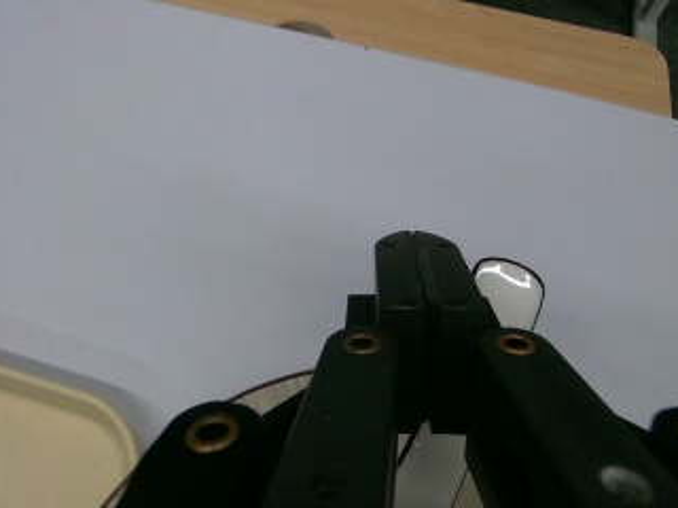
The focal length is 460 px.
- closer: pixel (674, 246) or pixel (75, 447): pixel (75, 447)
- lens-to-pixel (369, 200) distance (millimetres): 226
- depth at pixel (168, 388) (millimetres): 185
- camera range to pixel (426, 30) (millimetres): 318
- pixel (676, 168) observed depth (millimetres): 233
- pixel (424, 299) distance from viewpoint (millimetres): 85
